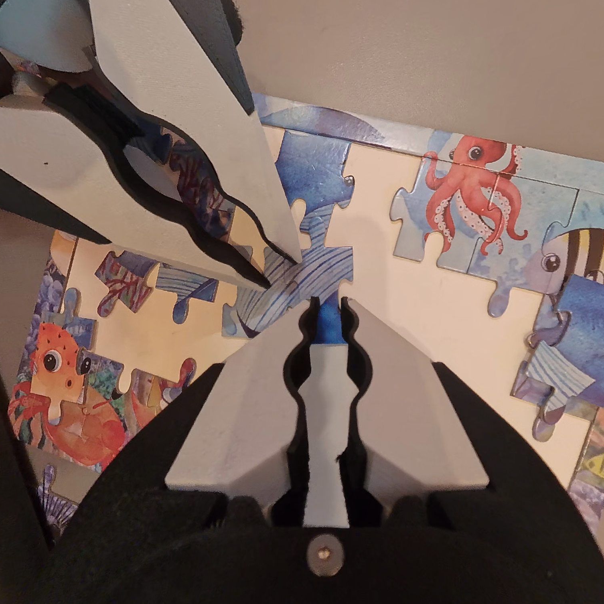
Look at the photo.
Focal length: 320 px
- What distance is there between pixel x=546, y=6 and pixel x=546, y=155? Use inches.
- approximately 2.6 inches
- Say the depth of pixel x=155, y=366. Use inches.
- approximately 7.0 inches
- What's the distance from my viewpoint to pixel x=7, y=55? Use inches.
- approximately 8.1 inches
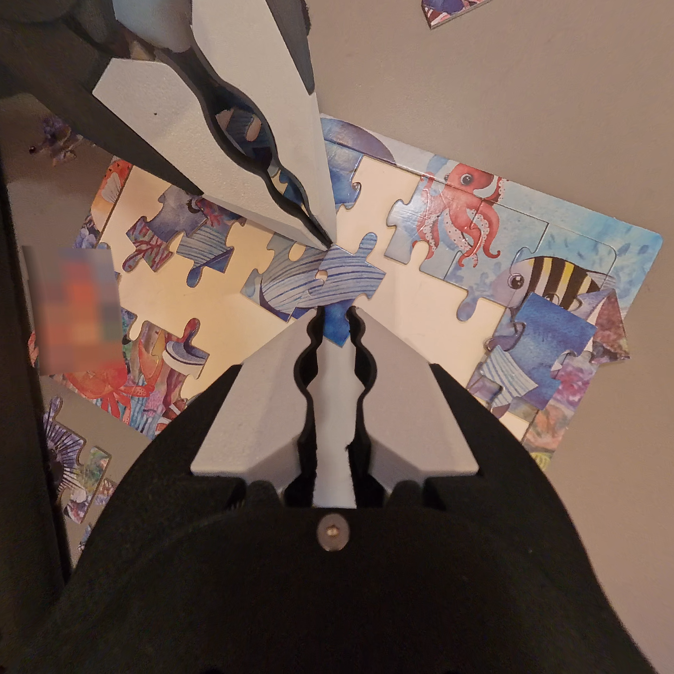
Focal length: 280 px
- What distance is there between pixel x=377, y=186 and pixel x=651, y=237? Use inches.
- approximately 5.3 inches
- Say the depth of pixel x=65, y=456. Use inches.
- approximately 7.0 inches
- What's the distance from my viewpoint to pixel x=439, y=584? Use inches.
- approximately 1.7 inches
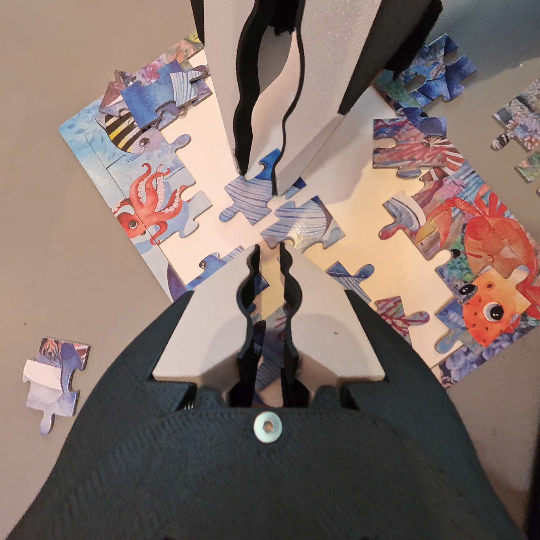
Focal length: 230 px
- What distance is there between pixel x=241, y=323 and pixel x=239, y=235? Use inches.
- approximately 3.5 inches
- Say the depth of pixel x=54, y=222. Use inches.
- approximately 6.4 inches
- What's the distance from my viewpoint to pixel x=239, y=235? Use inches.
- approximately 6.2 inches
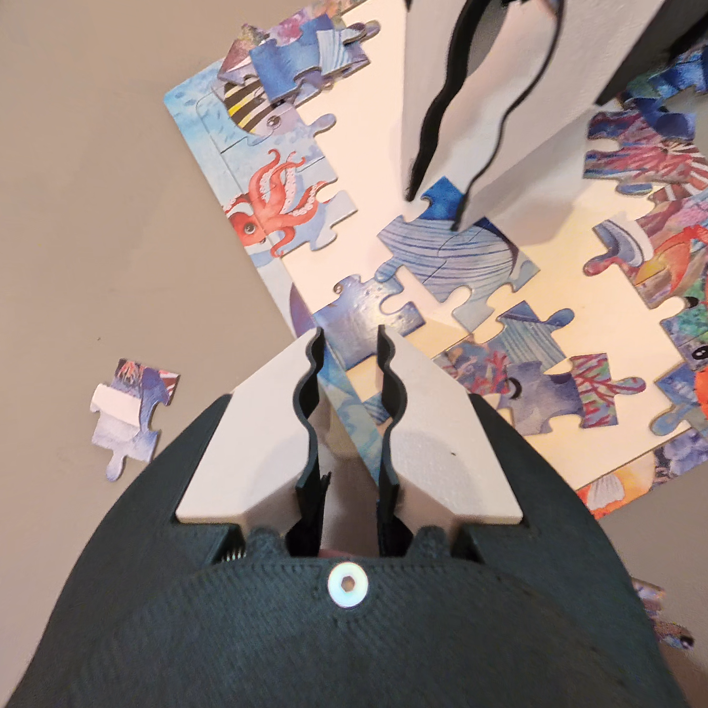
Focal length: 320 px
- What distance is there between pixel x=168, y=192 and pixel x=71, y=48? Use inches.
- approximately 4.4 inches
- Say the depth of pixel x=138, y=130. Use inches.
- approximately 7.2 inches
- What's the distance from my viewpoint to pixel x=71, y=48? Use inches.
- approximately 7.5 inches
